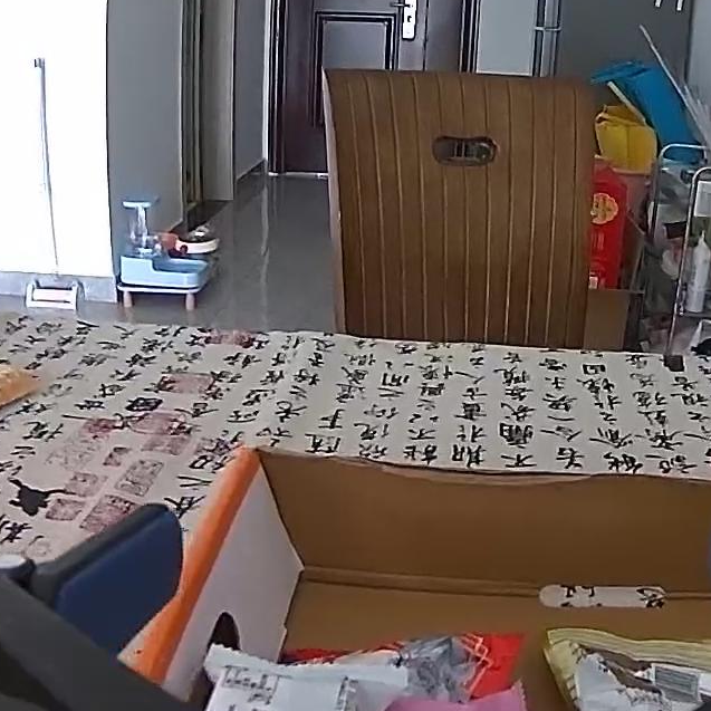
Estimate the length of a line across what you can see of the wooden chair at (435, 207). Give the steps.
Actual span ~ 37.1 cm
Endpoints: (330, 202), (589, 215)
Span in pixels = sqrt((589 - 330)**2 + (215 - 202)**2) = 259 px
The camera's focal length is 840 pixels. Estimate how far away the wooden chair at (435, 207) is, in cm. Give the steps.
Distance = focal length * actual span / span in pixels = 840 * 37.1 / 259 = 120.3 cm
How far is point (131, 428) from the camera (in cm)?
48.7
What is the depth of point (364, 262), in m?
1.128
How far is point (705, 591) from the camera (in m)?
0.365
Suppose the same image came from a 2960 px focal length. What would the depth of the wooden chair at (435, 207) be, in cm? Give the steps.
Distance = focal length * actual span / span in pixels = 2960 * 37.1 / 259 = 424.0 cm
